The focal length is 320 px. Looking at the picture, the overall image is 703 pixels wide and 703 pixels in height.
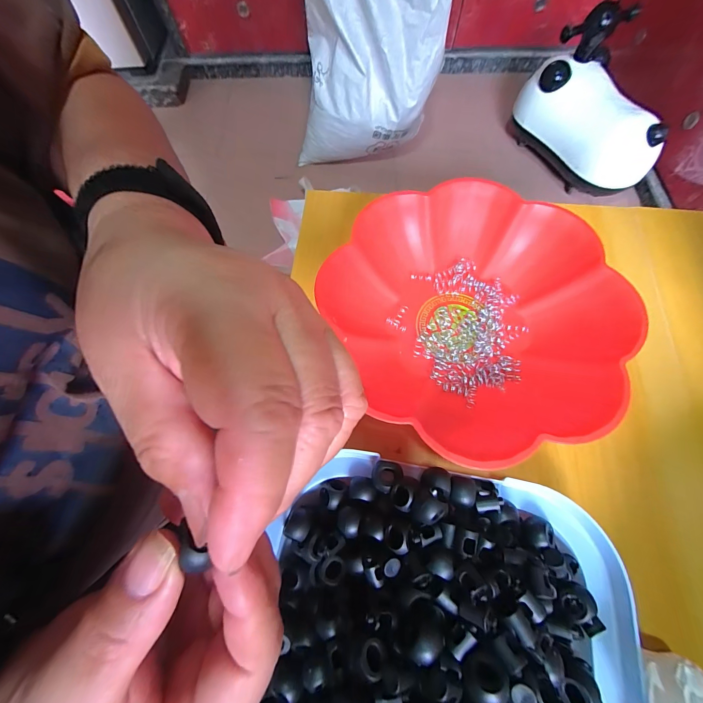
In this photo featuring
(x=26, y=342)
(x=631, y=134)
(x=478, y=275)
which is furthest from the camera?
(x=631, y=134)

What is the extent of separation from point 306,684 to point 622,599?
0.538 feet

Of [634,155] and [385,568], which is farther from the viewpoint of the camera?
[634,155]

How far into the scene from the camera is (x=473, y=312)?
0.836 feet

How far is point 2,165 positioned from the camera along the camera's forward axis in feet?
0.54

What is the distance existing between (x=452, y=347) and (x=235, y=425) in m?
0.20

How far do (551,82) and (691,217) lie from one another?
0.93 metres

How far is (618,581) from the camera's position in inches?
6.56

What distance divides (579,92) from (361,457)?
3.953ft

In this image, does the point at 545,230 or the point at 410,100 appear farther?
the point at 410,100

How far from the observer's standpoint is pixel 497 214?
0.25 meters

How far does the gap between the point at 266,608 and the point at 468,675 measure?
9.9cm

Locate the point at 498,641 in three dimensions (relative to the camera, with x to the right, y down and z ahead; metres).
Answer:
(0.065, 0.128, 0.143)

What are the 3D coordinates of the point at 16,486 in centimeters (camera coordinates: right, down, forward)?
(-17.5, 7.1, 16.9)

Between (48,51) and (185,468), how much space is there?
242 mm

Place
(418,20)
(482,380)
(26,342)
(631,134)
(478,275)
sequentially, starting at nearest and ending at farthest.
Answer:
(26,342), (482,380), (478,275), (418,20), (631,134)

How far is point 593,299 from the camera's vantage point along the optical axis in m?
0.23

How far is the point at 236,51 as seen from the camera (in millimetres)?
1167

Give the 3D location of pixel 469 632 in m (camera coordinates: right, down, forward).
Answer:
(0.053, 0.126, 0.145)

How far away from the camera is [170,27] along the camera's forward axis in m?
1.06

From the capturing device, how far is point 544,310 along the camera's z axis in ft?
0.81

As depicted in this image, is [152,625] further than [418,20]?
No

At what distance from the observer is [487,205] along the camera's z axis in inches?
9.96
